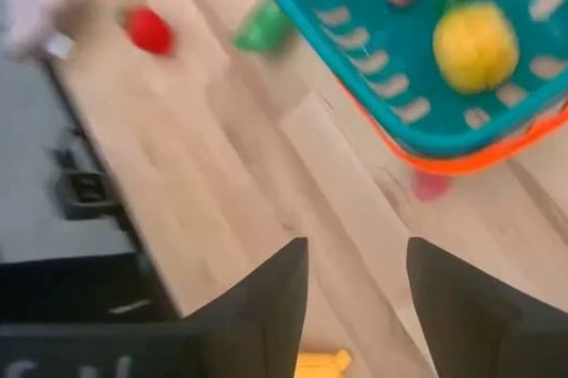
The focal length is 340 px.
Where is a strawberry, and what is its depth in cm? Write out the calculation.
Pixel: (147, 29)
Edge pixels: (134, 43), (161, 17)
Span in the image = √((161 − 134)² + (43 − 17)²) = 37 px
Physical span ≈ 3.7 cm
Distance from the camera = focal length × physical span / span in the image = 340 × 3.7 / 37 = 34.0 cm
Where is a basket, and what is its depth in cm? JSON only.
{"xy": [369, 37], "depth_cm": 27.6}
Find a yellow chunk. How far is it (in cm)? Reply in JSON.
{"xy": [475, 37], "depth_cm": 22.9}
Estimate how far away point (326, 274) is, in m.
0.29
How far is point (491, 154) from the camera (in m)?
0.17
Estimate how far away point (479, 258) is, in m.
0.25
